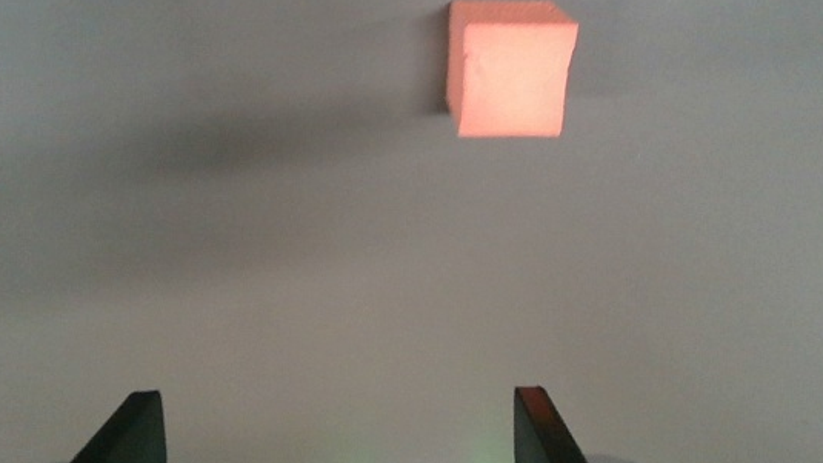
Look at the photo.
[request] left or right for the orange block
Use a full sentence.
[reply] Horizontally, the orange block is offset from the gripper to the right.
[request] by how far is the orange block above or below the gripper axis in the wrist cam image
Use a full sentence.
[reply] Relative to where the jaws point in the wrist view, the orange block is 10.2 cm up.
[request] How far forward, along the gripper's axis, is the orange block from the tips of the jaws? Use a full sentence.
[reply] Counting only the direction the gripper points, the orange block is ahead of the jaw tips by 17.1 cm.
